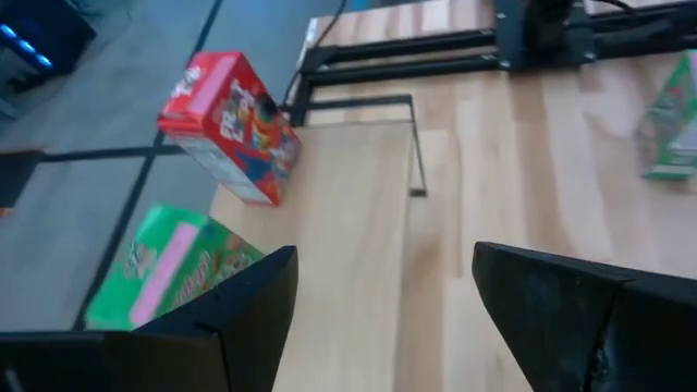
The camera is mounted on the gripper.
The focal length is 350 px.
Operator: Someone directly behind the camera, looking where it looks, wants to face the green box @ column 163, row 270. Should they turn right or left?
(a) left
(b) right
Robot: a
Operator: If the camera pans right, will the green box @ column 163, row 270 drift toward the middle of the frame?
(a) yes
(b) no
Robot: b
